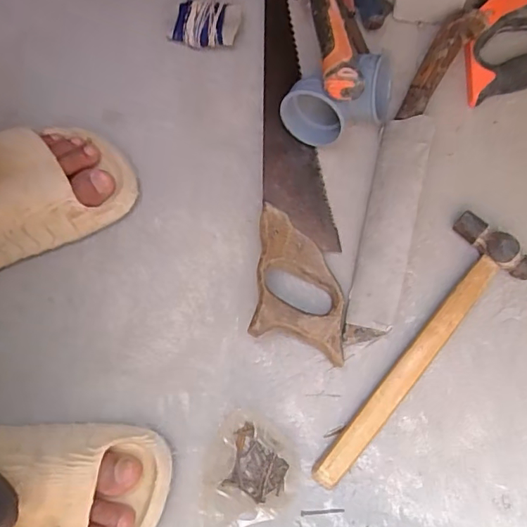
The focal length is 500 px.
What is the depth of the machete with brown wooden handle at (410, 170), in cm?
51.0
